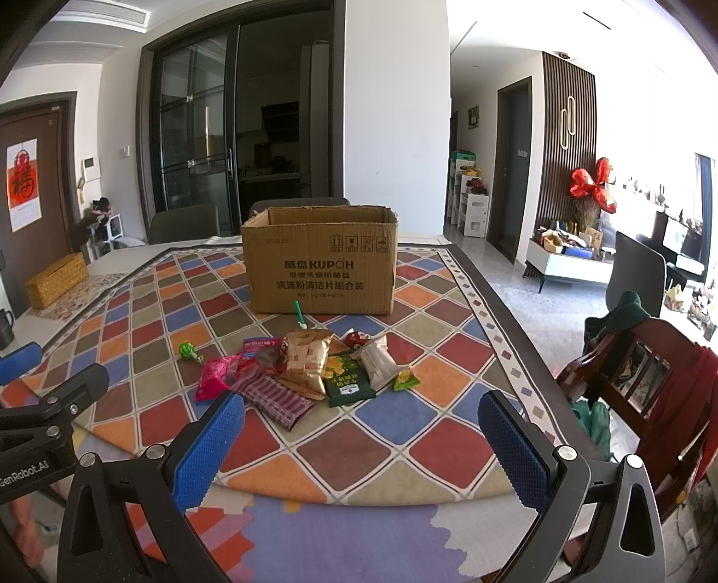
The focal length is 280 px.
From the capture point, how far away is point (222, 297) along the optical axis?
510mm

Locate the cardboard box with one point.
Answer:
[319,262]

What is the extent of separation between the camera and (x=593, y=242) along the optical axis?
194.7 centimetres

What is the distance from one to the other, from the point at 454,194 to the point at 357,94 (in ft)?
9.428

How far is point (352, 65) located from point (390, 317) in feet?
4.946

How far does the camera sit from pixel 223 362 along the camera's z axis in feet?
0.972

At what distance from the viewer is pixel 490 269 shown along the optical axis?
2.590m

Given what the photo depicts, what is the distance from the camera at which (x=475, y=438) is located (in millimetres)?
235

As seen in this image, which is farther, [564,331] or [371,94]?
[564,331]

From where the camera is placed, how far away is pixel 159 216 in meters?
0.992

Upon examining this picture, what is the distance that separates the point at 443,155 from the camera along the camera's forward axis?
1435mm

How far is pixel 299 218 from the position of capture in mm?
519

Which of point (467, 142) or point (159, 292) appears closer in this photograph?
point (159, 292)

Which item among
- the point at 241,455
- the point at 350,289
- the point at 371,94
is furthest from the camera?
the point at 371,94

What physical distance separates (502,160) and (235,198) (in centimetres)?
309.1

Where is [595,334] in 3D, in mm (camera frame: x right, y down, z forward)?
(537, 90, 473)

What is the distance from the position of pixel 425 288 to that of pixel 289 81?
3.795 meters

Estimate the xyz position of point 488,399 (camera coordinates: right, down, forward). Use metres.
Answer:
(0.049, 0.040, 0.094)

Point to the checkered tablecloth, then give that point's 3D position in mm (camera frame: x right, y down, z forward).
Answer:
(418, 423), at (60, 134, 263)
